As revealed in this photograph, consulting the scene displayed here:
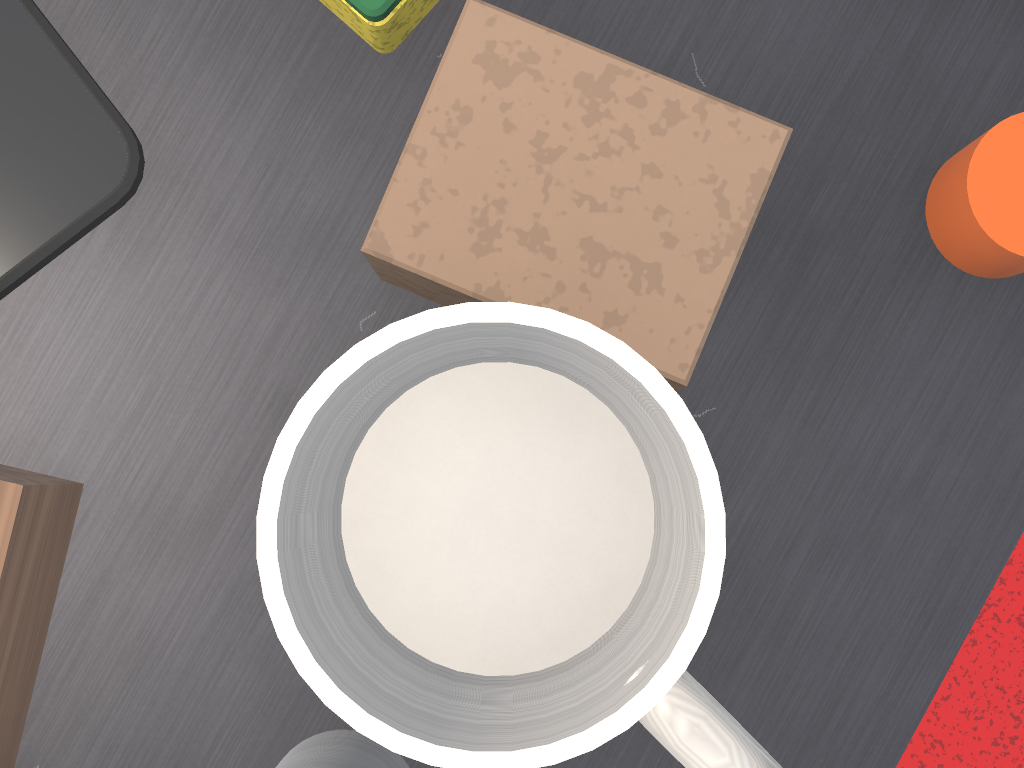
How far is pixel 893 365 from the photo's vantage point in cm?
34.9

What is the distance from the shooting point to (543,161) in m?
0.303

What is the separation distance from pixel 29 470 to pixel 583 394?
0.112 meters

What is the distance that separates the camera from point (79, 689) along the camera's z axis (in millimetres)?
346

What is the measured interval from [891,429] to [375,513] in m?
0.104

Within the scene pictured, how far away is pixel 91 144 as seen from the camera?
34.4 cm

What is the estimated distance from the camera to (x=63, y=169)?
343 millimetres

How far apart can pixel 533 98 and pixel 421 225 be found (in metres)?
0.030

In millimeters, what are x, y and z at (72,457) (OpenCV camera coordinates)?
(-88, 15, 349)

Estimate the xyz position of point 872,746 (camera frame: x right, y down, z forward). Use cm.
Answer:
(7.1, 7.2, 34.6)

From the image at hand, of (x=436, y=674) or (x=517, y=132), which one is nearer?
(x=517, y=132)

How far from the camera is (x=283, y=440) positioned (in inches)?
9.92

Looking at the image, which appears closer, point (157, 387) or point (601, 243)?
point (601, 243)

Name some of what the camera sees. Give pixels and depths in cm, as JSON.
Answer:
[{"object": "box", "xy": [574, 188], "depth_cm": 30.3}]

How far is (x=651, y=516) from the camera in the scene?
0.344 m

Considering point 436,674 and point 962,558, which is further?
point 962,558

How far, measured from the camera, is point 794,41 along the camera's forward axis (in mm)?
353

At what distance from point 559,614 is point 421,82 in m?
0.110
